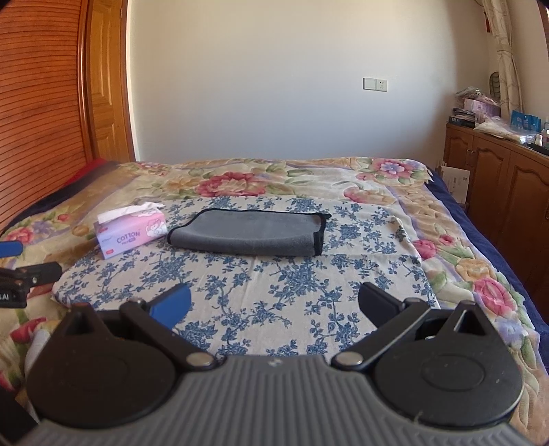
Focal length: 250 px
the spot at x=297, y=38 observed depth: 53.9 inches
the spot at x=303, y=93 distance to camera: 61.2 inches
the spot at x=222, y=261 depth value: 16.9 inches
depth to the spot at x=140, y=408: 1.4 inches
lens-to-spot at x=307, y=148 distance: 68.1 inches
